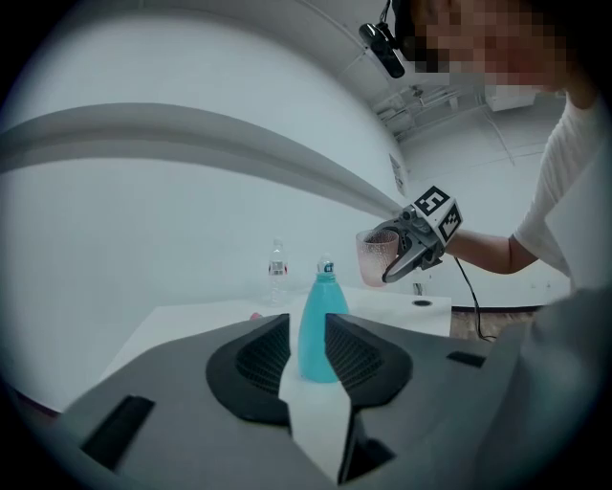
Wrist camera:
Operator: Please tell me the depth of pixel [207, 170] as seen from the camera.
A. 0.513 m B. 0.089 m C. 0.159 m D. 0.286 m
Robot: A
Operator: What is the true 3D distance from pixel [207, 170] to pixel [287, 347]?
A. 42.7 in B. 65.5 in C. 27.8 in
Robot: C
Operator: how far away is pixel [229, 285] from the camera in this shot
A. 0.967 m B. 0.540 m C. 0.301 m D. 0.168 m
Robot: B
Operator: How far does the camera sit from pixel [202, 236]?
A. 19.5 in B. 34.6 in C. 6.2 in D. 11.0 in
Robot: A
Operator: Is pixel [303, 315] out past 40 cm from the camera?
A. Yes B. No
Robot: B
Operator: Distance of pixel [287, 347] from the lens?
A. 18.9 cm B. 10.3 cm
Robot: B
